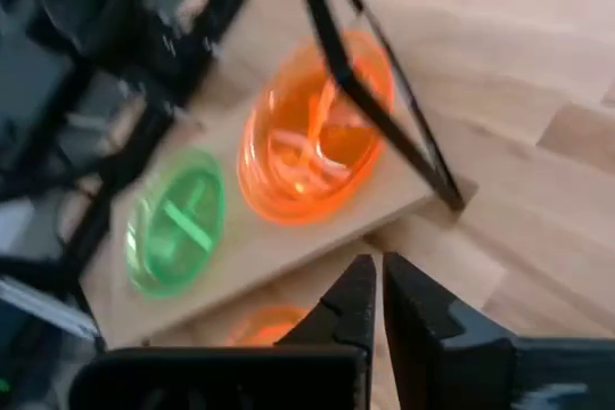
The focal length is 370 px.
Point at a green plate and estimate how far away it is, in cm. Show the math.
Position in the image: (177, 221)
Opposite edges: (142, 293), (210, 156)
Span in pixels = sqrt((210 - 142)^2 + (293 - 156)^2) = 153 px
Physical span ≈ 15.6 cm
Depth = focal length * physical span / span in pixels = 370 * 15.6 / 153 = 37.7 cm
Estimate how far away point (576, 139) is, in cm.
25.8
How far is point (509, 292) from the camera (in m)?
0.253
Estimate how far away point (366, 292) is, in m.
0.078
